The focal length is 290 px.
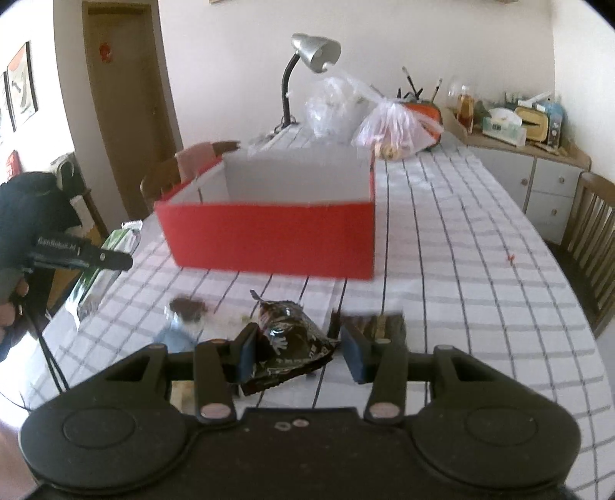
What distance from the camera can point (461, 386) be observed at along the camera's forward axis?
60 millimetres

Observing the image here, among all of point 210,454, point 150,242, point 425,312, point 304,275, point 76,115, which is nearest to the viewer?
point 210,454

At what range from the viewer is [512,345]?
22.4cm

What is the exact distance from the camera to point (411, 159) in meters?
0.68

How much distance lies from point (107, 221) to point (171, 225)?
201.4 centimetres

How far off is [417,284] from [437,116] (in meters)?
0.58

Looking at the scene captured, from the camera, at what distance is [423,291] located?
1.002ft

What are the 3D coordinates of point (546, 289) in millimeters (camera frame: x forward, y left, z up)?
(268, -314, -36)

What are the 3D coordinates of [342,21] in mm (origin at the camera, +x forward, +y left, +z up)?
(824, -157, 944)

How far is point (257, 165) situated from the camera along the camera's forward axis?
0.48m

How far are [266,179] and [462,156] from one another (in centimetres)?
56.9

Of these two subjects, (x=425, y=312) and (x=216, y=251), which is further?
(x=216, y=251)

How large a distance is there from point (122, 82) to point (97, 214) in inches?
46.79

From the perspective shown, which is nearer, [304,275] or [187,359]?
[187,359]

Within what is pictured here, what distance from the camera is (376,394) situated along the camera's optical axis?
6.3cm

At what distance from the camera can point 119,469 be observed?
33 mm

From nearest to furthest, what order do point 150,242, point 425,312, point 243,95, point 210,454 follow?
point 210,454, point 425,312, point 150,242, point 243,95

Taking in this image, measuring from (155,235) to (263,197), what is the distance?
0.22m

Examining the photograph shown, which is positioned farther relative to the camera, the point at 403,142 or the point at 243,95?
the point at 243,95

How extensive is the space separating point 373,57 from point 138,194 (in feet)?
7.08

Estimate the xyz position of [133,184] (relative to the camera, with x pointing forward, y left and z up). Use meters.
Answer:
(2.092, 1.460, 0.667)

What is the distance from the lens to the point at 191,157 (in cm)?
91.1

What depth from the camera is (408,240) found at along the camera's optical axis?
0.39 meters
